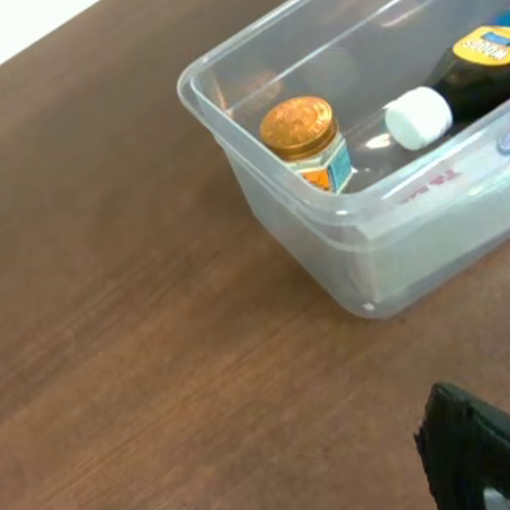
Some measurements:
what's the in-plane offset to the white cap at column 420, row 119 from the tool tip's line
right: 130 mm, up: 6 mm
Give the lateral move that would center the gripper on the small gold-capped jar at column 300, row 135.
right: 64 mm
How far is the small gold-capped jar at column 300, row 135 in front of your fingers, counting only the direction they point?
196 mm
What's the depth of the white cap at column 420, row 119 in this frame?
275 mm
